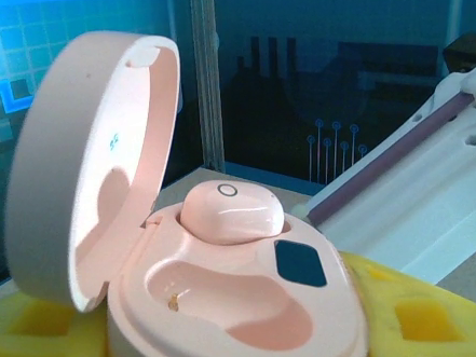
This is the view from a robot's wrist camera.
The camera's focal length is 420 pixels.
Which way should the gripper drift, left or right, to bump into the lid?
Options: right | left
left

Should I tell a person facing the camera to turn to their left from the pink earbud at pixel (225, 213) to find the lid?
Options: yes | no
no

